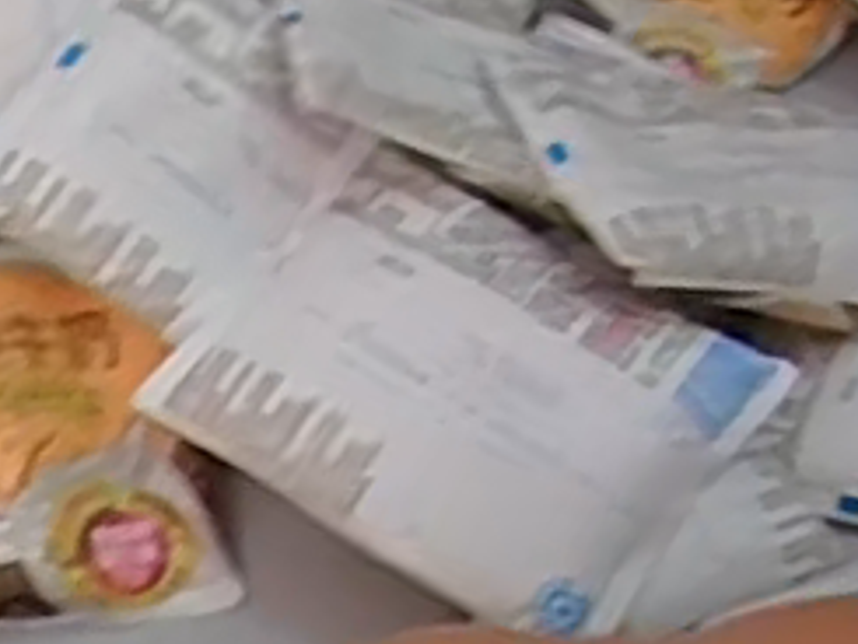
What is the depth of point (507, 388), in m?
0.474
